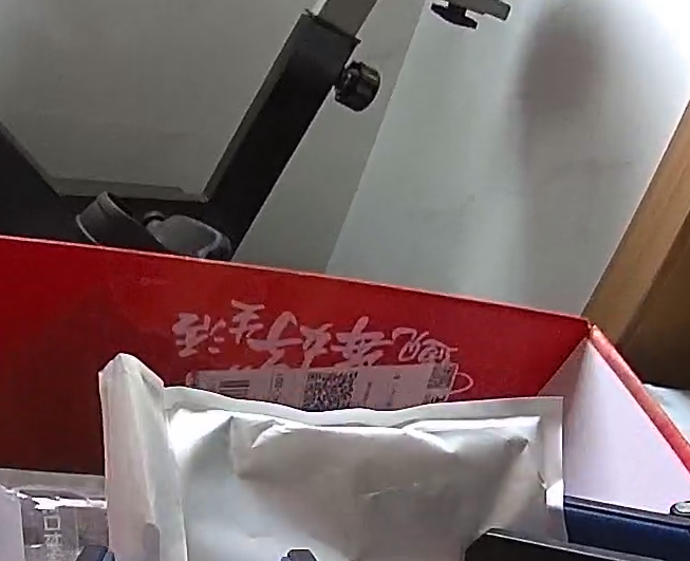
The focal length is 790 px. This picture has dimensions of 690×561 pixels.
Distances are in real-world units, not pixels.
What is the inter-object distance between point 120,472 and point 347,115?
3.485 feet

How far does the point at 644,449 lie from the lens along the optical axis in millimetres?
338

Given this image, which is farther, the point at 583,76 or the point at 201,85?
the point at 201,85

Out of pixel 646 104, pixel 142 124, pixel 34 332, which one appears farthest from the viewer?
pixel 142 124

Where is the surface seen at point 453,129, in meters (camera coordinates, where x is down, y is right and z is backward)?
(-0.197, 0.145, -1.018)

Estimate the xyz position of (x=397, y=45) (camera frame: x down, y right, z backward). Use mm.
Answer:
(-345, 86, -1132)

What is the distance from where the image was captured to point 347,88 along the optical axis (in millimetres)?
835

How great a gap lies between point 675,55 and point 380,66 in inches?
21.24

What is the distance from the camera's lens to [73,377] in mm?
296

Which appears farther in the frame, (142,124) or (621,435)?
(142,124)

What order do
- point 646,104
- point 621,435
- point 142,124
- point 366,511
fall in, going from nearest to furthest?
point 366,511
point 621,435
point 646,104
point 142,124

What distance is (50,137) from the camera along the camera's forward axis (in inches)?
40.04

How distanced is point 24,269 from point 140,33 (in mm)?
803

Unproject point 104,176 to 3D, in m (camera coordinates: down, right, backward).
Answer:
(-0.150, -0.333, -1.069)

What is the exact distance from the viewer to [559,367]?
392 millimetres

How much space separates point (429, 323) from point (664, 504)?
0.435ft

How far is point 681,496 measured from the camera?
12.33 inches

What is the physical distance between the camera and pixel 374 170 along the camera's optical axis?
1.210 metres

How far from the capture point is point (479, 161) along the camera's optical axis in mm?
962

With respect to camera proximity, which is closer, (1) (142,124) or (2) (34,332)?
(2) (34,332)

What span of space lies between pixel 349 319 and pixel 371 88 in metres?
0.543

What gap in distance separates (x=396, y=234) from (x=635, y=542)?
3.098 ft

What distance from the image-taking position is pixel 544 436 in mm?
203
